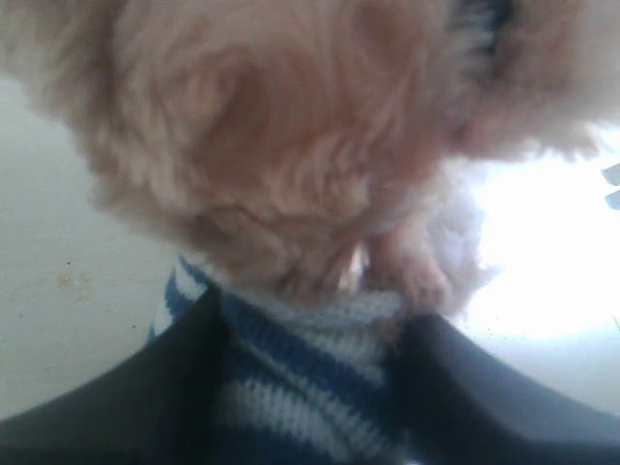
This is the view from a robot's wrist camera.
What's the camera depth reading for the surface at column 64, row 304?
23.6 cm
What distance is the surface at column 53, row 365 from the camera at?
22.2 cm
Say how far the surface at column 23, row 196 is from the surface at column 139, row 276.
7.1 cm
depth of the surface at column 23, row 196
24.8 cm
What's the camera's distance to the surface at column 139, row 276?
26.5 cm
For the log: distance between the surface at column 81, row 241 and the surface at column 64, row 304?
3.5 cm
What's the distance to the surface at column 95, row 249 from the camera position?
25.8 cm
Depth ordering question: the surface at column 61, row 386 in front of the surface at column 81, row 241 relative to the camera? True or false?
true
